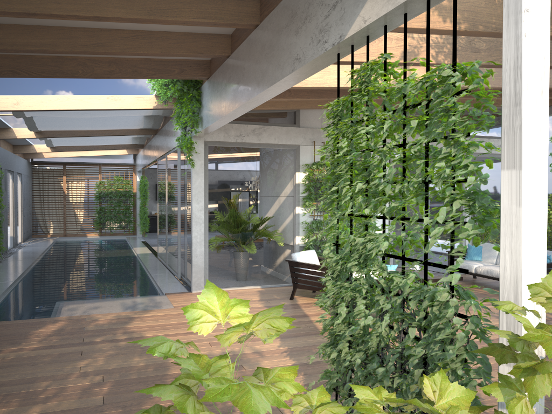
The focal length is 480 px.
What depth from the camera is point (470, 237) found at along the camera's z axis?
2133mm

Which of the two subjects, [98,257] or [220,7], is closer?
[220,7]

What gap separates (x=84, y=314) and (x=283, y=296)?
10.2 feet

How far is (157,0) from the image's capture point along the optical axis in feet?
14.7

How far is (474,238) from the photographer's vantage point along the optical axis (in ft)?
7.33

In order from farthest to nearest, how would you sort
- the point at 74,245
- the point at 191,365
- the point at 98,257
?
the point at 74,245 → the point at 98,257 → the point at 191,365

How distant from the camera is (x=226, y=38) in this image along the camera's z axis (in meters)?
5.87

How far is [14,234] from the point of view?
15.5m

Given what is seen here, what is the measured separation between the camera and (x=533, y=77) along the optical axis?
1.88 m

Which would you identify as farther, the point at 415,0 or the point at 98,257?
the point at 98,257

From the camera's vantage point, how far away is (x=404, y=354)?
99.0 inches

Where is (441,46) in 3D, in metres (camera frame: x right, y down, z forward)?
(1.99, -1.92, 5.73)

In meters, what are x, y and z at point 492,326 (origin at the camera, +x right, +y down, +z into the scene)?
(1.02, 0.56, 2.25)

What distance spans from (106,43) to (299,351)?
13.3ft

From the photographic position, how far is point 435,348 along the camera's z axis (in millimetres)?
2262

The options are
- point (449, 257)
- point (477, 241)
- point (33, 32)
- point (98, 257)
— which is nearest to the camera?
point (477, 241)

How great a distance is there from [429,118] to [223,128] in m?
6.28

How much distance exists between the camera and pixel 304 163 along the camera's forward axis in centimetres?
905

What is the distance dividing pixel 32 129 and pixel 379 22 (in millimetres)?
10834

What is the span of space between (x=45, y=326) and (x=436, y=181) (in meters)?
5.58

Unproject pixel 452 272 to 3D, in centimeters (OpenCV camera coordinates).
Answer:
(86, 32, 234)

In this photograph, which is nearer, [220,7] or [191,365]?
[191,365]

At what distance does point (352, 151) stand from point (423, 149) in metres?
0.77
